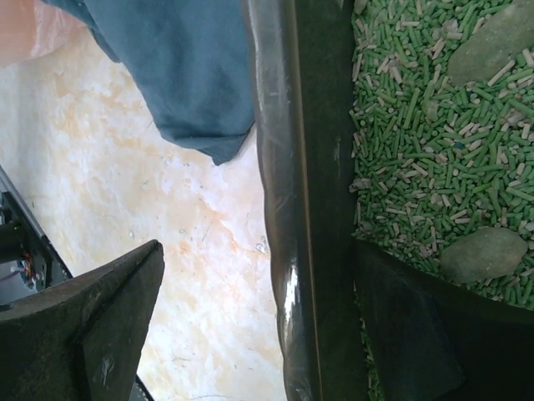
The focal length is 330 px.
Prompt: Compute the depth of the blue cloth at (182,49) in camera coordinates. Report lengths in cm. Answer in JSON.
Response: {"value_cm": 19.2}

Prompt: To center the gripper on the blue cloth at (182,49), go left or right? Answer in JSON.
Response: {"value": "left"}

